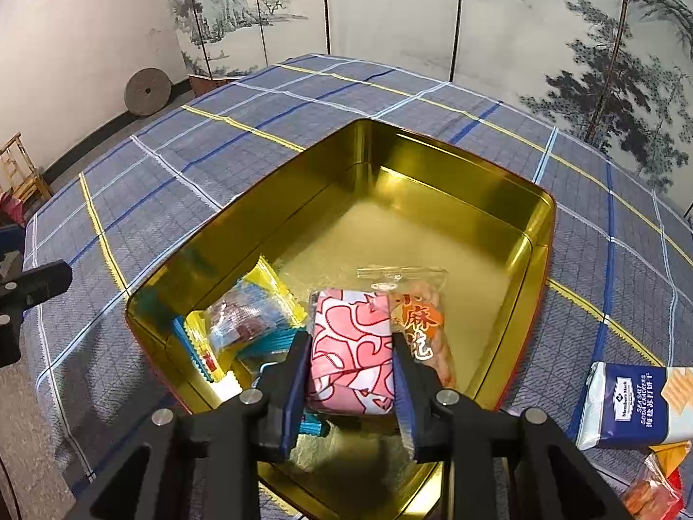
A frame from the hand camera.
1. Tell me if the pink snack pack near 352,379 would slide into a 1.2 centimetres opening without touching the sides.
No.
